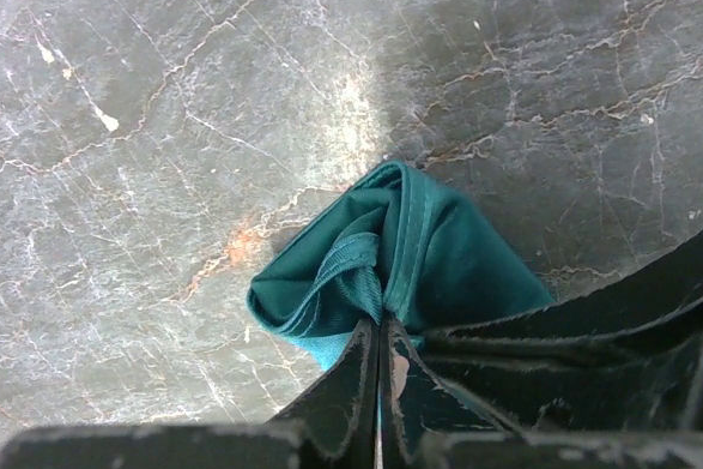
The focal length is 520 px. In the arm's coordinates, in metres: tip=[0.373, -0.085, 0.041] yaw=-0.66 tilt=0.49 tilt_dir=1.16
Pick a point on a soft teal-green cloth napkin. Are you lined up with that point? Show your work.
Soft teal-green cloth napkin: pixel (401, 252)
Where the gripper would land: (392, 285)
Gap right in the image: about 0.006 m
Gap up in the image: about 0.022 m
Image right, in the arm's axes = (cos(yaw), sin(yaw)) = (cos(-0.66), sin(-0.66)) = (0.790, -0.613)
Image up, in the arm's axes = (-sin(yaw), cos(yaw)) = (0.613, 0.790)
Move = gap right * image right + gap up * image up = 0.006 * (0.790, -0.613) + 0.022 * (0.613, 0.790) = (0.018, 0.014) m
New position = tip + move = (0.373, -0.085) + (0.018, 0.014) = (0.391, -0.071) m
Distance to move = sqrt(0.018^2 + 0.014^2) = 0.023 m
Lined up (within 0.02 m)? 0.023 >= 0.02, so no
